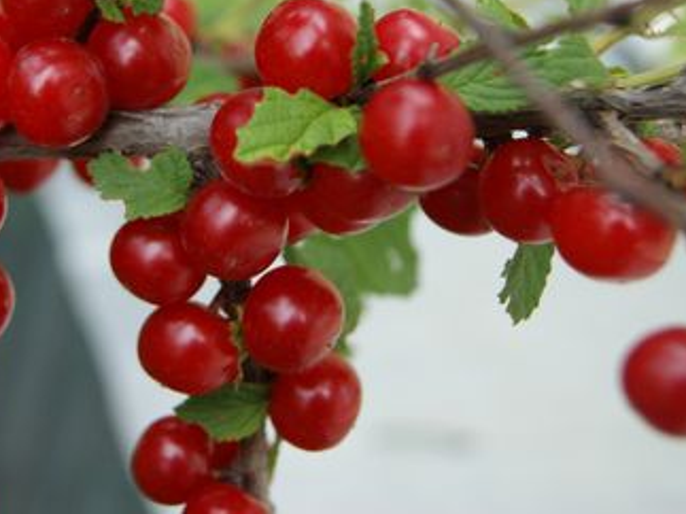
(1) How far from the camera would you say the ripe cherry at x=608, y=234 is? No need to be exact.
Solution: around 17 centimeters
